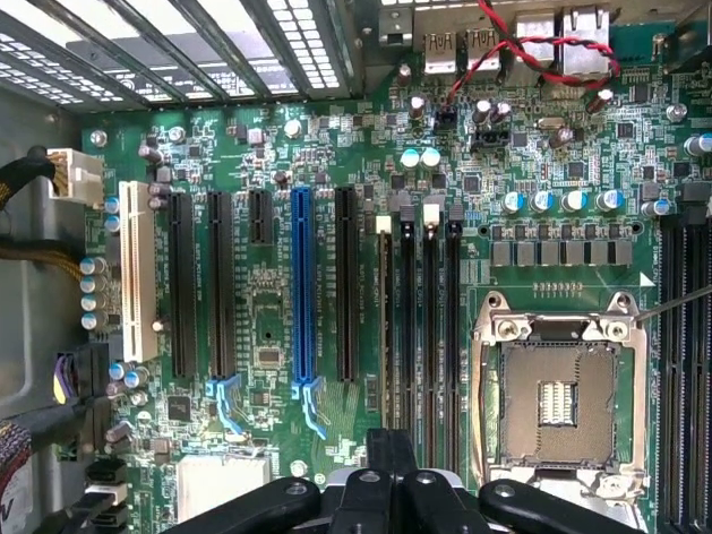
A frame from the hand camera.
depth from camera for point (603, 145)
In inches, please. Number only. 7.9
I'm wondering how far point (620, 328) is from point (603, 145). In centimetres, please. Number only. 8.2
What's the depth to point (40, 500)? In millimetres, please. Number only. 210
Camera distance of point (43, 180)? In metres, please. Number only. 0.208
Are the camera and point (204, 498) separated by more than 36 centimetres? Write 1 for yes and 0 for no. 0
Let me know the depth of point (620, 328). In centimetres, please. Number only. 19.5
